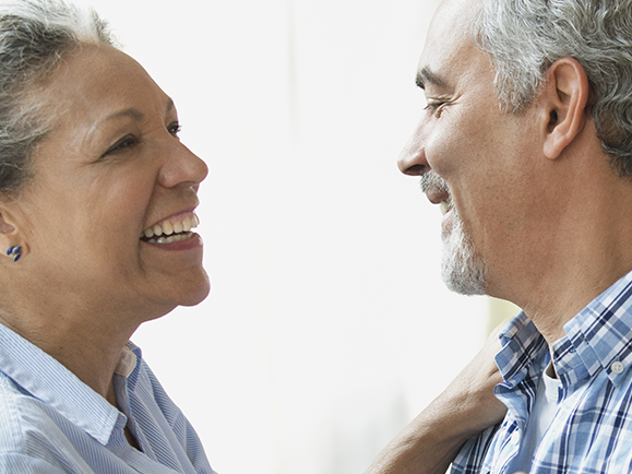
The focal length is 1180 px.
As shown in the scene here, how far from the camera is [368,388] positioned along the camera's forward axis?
3.31 metres

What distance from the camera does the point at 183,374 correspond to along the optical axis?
11.0 feet

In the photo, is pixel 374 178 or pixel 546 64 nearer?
pixel 546 64

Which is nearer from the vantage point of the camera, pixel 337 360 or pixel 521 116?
pixel 521 116

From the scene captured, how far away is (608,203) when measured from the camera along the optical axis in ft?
4.30

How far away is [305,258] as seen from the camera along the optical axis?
333 cm

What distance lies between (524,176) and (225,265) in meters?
2.06

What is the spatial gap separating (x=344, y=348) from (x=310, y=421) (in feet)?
0.73

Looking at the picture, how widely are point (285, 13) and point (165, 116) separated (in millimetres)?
1904

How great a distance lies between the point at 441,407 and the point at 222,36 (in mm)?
2003

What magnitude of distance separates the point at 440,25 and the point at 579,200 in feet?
0.96

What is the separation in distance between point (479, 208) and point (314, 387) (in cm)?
201

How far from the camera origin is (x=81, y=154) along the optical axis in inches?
53.9

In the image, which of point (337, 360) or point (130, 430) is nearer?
point (130, 430)

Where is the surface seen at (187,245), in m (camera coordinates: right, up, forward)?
(-0.15, -0.01, 1.46)

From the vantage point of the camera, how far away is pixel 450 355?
3.28 meters

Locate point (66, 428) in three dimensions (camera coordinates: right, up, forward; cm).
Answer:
(-26, -20, 130)

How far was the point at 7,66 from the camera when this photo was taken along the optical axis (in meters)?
1.36

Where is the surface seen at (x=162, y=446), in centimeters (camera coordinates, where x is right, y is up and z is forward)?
(-19, -26, 151)

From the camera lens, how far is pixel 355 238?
3318 millimetres

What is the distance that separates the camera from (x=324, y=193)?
334 cm
